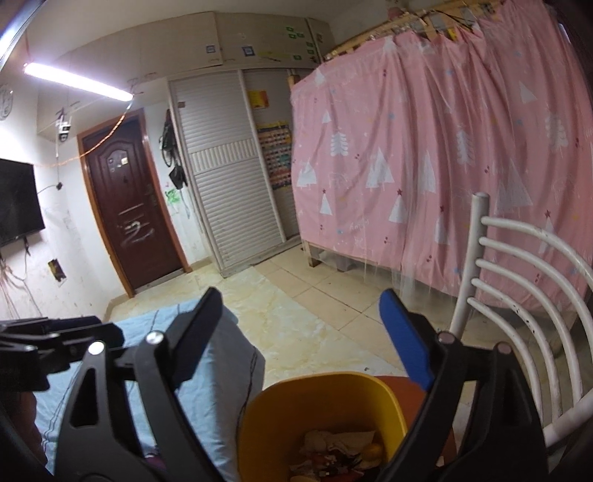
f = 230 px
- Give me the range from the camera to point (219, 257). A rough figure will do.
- Somewhere near 2.11 m.
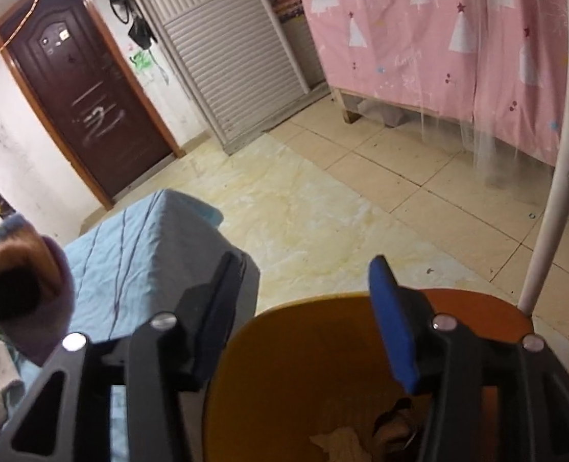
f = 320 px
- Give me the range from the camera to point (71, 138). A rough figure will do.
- Somewhere near 2.17 m.
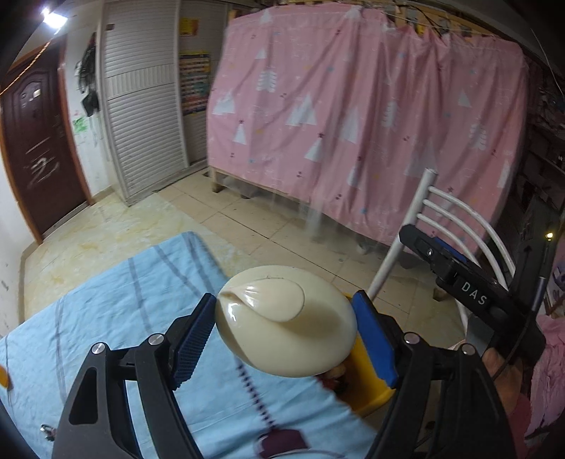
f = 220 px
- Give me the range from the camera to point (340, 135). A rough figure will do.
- Somewhere near 1.05 m.
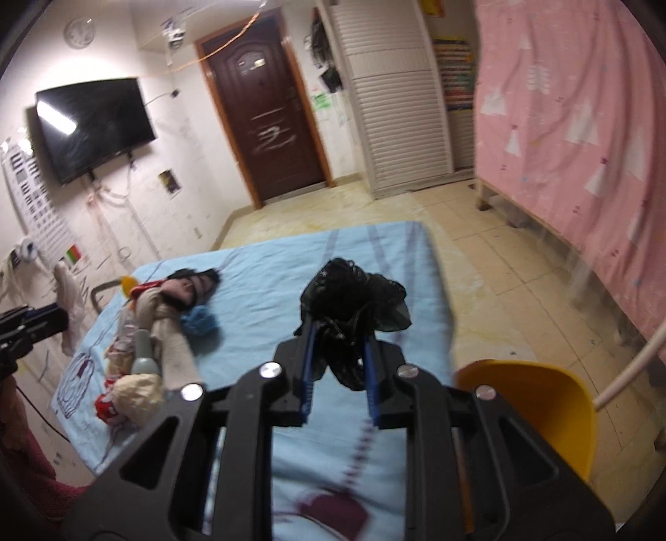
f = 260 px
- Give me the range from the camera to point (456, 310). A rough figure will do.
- Somewhere near 1.06 m.
